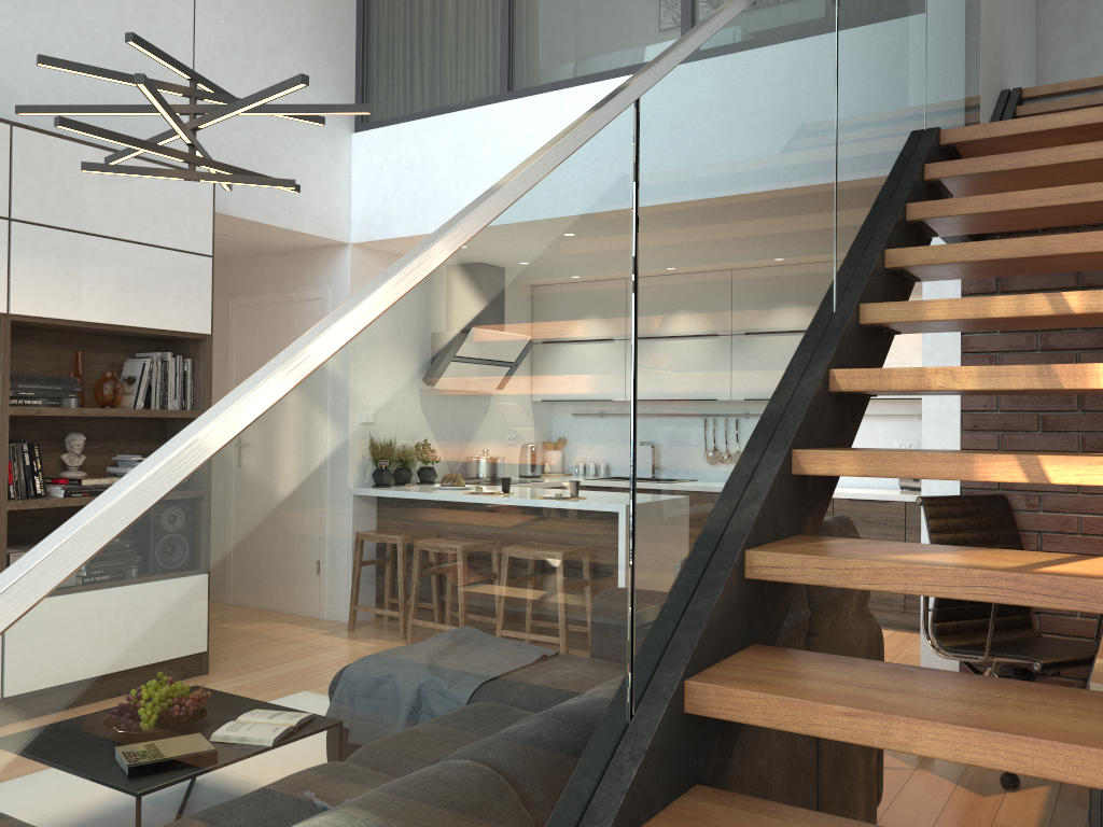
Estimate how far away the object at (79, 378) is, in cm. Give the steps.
Edges: (78, 350), (79, 407)
Real span: about 26.2 cm
Span in pixels = sqrt((79 - 78)^2 + (407 - 350)^2) = 57 px
Focal length: about 960 px
Distance = focal length * real span / span in pixels = 960 * 26.2 / 57 = 441.3 cm
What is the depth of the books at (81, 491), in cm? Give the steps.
Edges: (46, 489), (106, 489)
Real span: about 27.1 cm
Span in pixels = 106 - 46 = 60 px
Distance = focal length * real span / span in pixels = 960 * 27.1 / 60 = 433.6 cm
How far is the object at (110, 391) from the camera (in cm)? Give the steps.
Edges: (108, 371), (108, 407)
Real span: about 16.7 cm
Span in pixels = 407 - 371 = 36 px
Distance = focal length * real span / span in pixels = 960 * 16.7 / 36 = 445.3 cm
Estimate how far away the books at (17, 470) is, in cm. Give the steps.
Edges: (14, 442), (20, 498)
Real span: about 24.6 cm
Span in pixels = sqrt((20 - 14)^2 + (498 - 442)^2) = 56 px
Distance = focal length * real span / span in pixels = 960 * 24.6 / 56 = 421.7 cm
